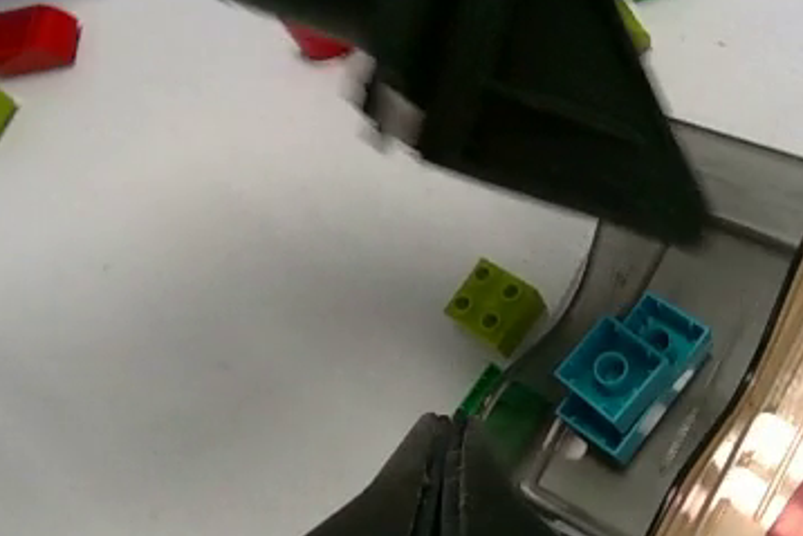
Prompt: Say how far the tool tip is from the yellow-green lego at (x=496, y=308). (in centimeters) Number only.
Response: 24.2

